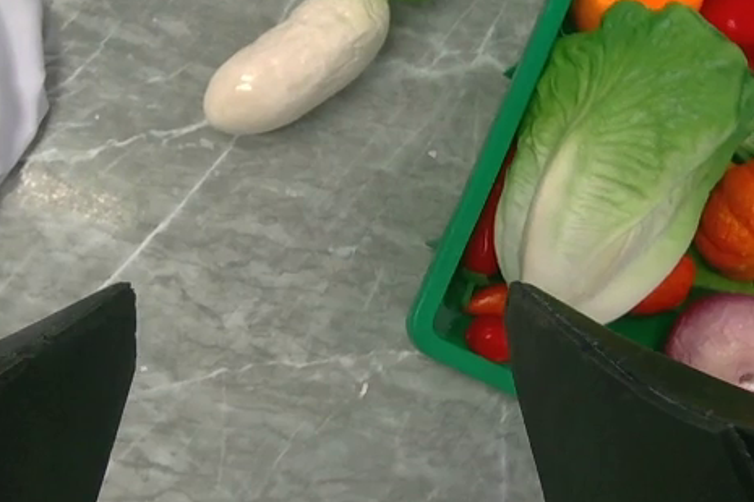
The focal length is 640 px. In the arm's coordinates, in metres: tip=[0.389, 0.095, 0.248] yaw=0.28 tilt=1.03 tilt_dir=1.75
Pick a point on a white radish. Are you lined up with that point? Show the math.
White radish: pixel (331, 36)
Where the gripper would land, going straight down: (271, 308)
Offset right in the image ≈ 0.027 m
Offset up in the image ≈ 0.147 m
Image right, in the arm's axes = (cos(yaw), sin(yaw)) = (cos(0.28), sin(0.28)) = (0.961, 0.276)
Image up, in the arm's axes = (-sin(yaw), cos(yaw)) = (-0.276, 0.961)
Move = offset right × image right + offset up × image up = 0.027 × (0.961, 0.276) + 0.147 × (-0.276, 0.961) = (-0.015, 0.149) m
Goal = tip + move = (0.389, 0.095) + (-0.015, 0.149) = (0.374, 0.244) m
Length of the move = √((-0.015)² + 0.149²) = 0.150 m
Lined up (within 0.02 m)? 0.150 ≥ 0.02, so no
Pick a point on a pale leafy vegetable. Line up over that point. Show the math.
Pale leafy vegetable: pixel (644, 104)
Where the gripper would land, going straight down: (271, 308)
Offset right in the image ≈ 0.178 m
Offset up in the image ≈ 0.100 m
Image right, in the arm's axes = (cos(yaw), sin(yaw)) = (cos(0.28), sin(0.28)) = (0.961, 0.276)
Image up, in the arm's axes = (-sin(yaw), cos(yaw)) = (-0.276, 0.961)
Move = offset right × image right + offset up × image up = 0.178 × (0.961, 0.276) + 0.100 × (-0.276, 0.961) = (0.143, 0.145) m
Goal = tip + move = (0.389, 0.095) + (0.143, 0.145) = (0.532, 0.240) m
Length of the move = √(0.143² + 0.145²) = 0.204 m
Lined up before the move (within 0.02 m)? 0.204 ≥ 0.02, so no
